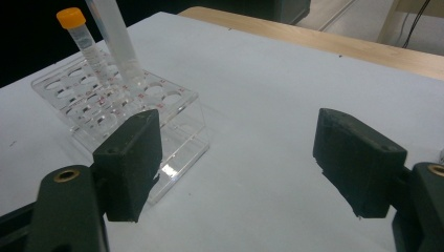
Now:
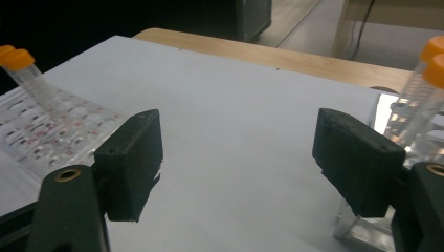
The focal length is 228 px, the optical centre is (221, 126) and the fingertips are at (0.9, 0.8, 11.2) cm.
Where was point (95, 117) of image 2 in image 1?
[158, 89]
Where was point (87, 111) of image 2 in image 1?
[148, 83]
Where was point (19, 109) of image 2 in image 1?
[79, 76]
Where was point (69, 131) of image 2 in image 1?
[131, 103]
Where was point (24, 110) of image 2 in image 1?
[84, 78]
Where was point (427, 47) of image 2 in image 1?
out of view
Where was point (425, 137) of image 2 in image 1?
out of view
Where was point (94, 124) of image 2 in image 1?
[158, 97]
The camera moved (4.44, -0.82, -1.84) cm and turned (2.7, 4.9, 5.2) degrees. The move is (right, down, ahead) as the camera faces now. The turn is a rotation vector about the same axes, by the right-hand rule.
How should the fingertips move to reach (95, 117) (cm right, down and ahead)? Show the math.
In image 1: (158, 89)
Lens distortion: small
With the camera's turn undone = (158, 89) rotated by (-2.7, -4.9, -5.2) degrees = (134, 106)
Parallax in x = 134 - 95 = 39 px
Pixels from centre = 134 - 221 = -87 px
Depth = (focal length * move right - pixels from centre * move ahead) / parallax = (228 * 4.44 - (-87) * (-1.84)) / 39 = (1012.32 - 160.08) / 39 = 852.24 / 39 = 21.9 cm
Right of the camera = (x - centre x) * depth / focal length = (95 - 221) * 21.9 / 228 = -12.1 cm
Down from the camera = (y - centre y) * depth / focal length = (117 - 126) * 21.9 / 228 = -0.9 cm
Offset = (right, down, depth) - fingertips = (-12.1, -0.9, 21.9) - (0.9, 0.8, 11.2) = (-13.0, -1.7, 10.7) cm
Would the fingertips close on that exact spot? no
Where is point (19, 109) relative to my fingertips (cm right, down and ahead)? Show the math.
In image 1: (79, 76)
Lens distortion: small
With the camera's turn undone = (79, 76) rotated by (-2.7, -4.9, -5.2) degrees = (48, 99)
Parallax in x = 48 - 19 = 29 px
Pixels from centre = 48 - 221 = -173 px
Depth = (focal length * move right - pixels from centre * move ahead) / parallax = (228 * 4.44 - (-173) * (-1.84)) / 29 = (1012.32 - 318.32) / 29 = 694 / 29 = 23.9 cm
Right of the camera: about -21.4 cm
Down from the camera: about -1.8 cm
Offset = (right, down, depth) - fingertips = (-21.4, -1.8, 23.9) - (0.9, 0.8, 11.2) = (-22.3, -2.6, 12.7) cm
Would the fingertips close on that exact spot? no
